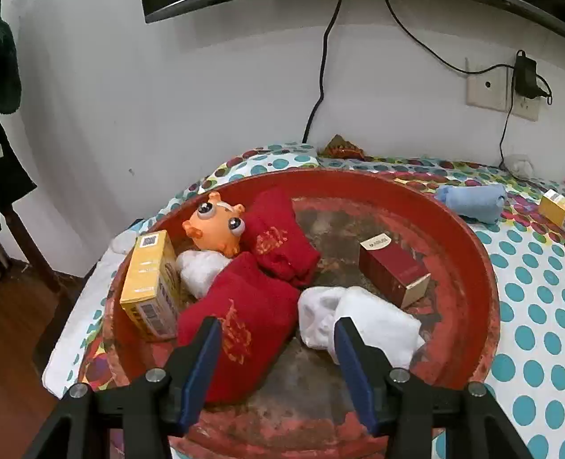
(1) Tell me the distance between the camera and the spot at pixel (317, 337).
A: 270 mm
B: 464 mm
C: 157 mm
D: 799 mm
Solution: C
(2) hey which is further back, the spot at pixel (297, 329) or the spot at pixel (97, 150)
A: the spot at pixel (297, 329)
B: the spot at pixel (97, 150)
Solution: B
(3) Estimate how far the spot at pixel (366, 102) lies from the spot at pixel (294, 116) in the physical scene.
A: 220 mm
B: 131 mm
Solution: B
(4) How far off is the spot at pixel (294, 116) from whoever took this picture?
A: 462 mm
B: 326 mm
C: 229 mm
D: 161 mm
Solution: A
